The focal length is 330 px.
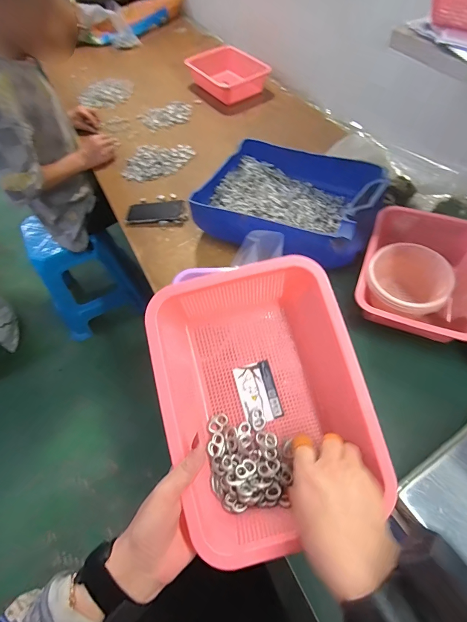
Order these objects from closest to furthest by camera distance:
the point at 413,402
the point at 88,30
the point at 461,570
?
the point at 461,570 < the point at 413,402 < the point at 88,30

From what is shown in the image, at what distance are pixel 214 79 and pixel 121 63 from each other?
1.949 ft

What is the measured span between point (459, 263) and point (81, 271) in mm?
1629

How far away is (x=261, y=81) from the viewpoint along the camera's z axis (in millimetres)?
1231

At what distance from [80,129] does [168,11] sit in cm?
94.0

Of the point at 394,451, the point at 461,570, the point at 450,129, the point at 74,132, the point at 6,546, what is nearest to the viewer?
the point at 461,570

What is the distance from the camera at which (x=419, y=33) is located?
421 millimetres

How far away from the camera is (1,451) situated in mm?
1465

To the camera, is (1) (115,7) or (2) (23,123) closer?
(2) (23,123)

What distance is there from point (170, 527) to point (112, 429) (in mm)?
1286

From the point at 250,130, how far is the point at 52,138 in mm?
625

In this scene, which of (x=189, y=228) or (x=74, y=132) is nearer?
(x=189, y=228)

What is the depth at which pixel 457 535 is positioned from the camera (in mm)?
414

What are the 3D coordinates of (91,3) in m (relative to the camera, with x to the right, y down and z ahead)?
(-0.649, -1.412, 1.534)

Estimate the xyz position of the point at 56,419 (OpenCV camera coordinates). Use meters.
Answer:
(-0.792, 0.484, 1.495)

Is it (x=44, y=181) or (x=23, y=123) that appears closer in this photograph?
(x=23, y=123)

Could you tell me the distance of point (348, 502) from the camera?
26.3 cm

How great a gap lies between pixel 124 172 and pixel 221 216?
1.450 ft

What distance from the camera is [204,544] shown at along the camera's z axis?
29.6 centimetres

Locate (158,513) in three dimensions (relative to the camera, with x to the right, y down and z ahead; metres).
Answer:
(-0.065, 0.174, 0.287)

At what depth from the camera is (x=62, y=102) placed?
145.4 cm

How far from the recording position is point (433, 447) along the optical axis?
526 mm

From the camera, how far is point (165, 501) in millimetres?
289
